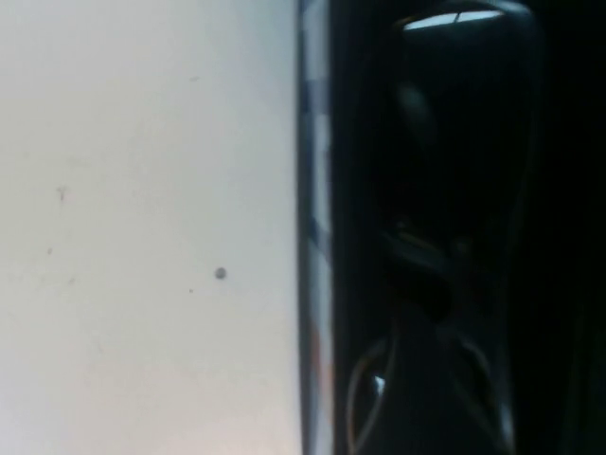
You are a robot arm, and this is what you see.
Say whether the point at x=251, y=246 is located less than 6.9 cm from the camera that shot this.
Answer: No.
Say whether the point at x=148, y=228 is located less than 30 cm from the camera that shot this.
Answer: Yes.
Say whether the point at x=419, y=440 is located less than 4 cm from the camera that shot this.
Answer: No.
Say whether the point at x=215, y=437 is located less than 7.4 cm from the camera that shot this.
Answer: No.
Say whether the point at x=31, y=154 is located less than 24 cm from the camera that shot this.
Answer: Yes.
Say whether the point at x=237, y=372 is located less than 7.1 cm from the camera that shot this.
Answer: No.
